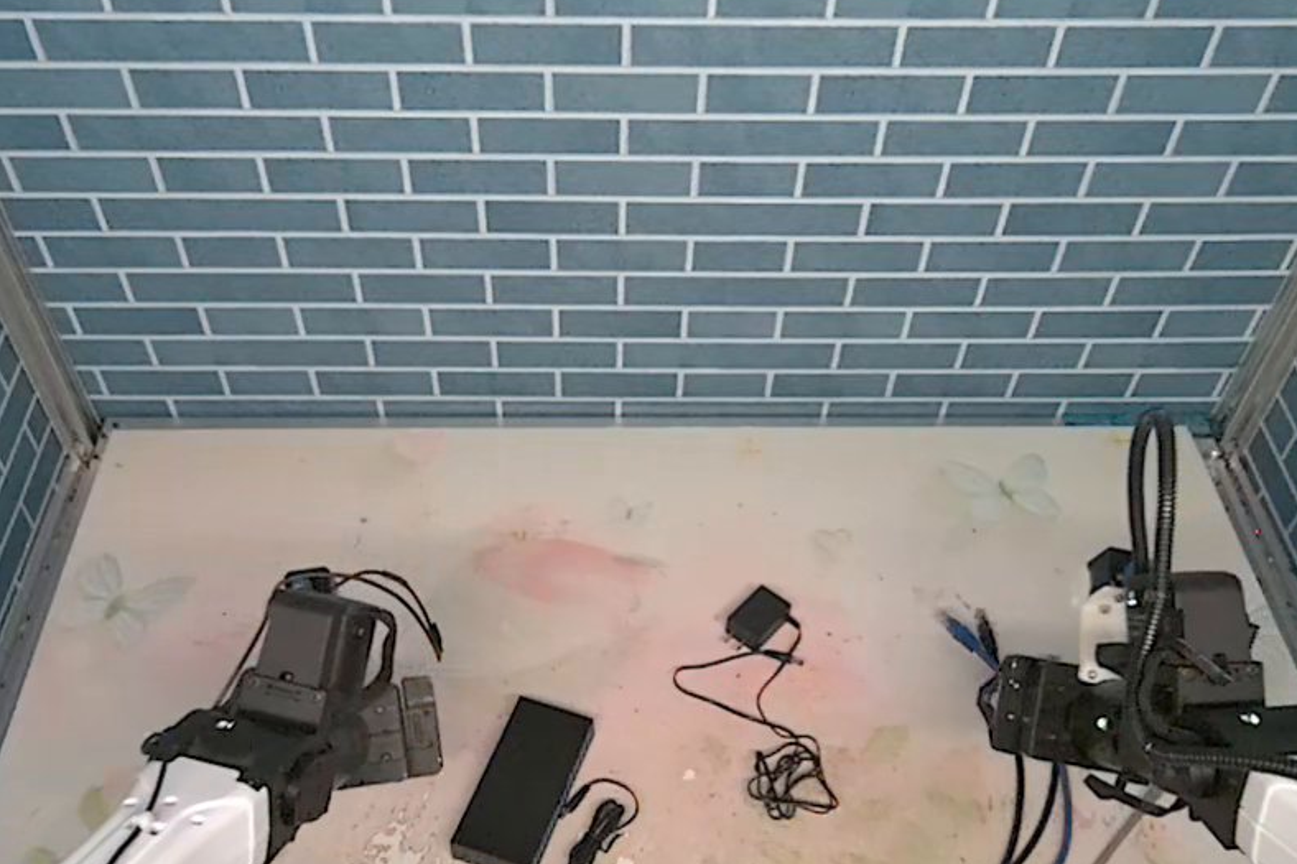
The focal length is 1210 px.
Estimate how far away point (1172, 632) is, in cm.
69.2
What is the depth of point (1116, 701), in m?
0.753
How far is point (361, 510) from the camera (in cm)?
117.4
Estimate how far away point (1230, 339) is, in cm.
120.6
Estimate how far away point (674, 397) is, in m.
1.260
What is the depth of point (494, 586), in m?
1.113
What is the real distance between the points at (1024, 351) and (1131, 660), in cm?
57.2
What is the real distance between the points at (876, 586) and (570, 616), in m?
0.283
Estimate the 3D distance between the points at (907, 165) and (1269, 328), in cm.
43.2
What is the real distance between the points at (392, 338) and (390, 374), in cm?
4.6
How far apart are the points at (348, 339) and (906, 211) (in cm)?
54.5
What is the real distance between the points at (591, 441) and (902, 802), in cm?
48.0
